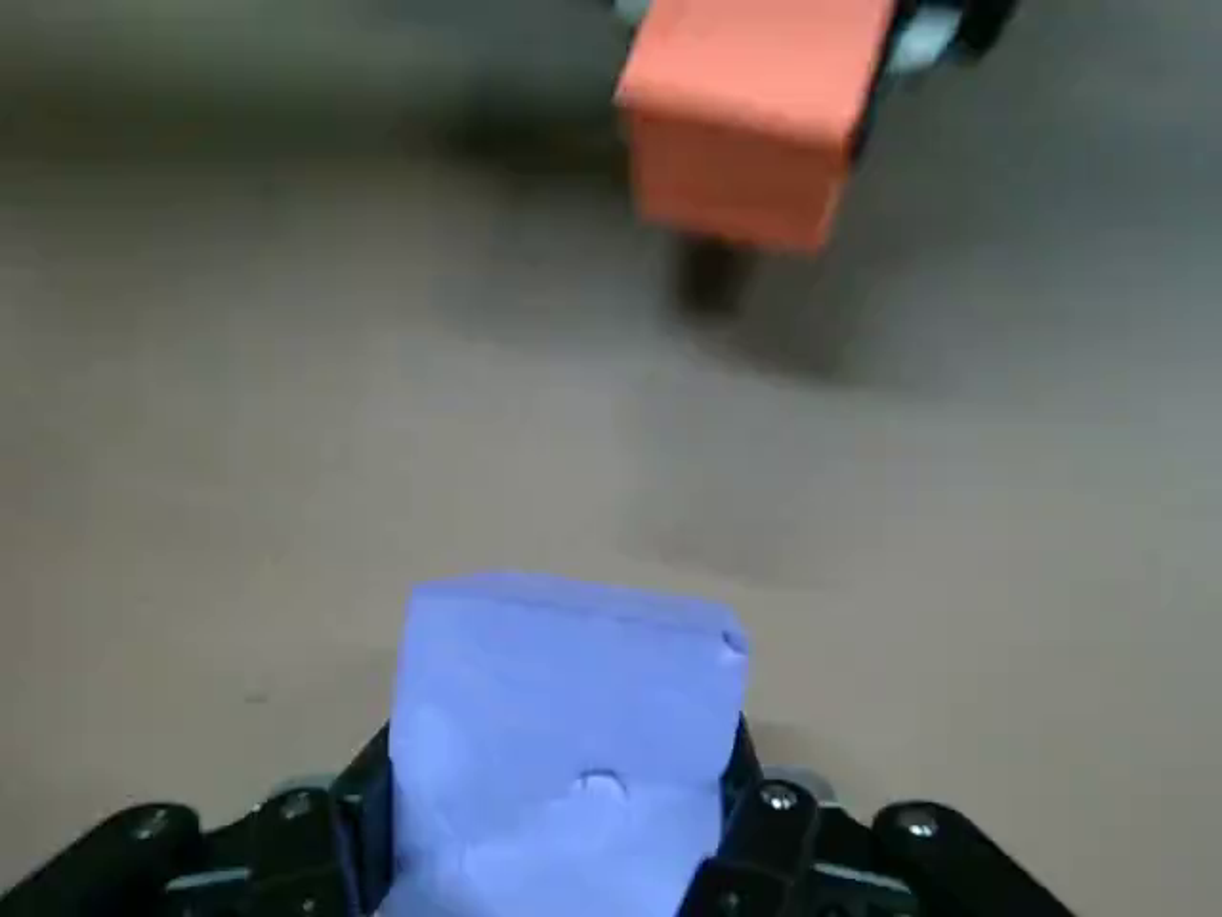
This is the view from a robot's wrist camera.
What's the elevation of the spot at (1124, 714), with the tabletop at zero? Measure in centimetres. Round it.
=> 0
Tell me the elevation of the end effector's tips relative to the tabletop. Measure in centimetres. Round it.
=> 11
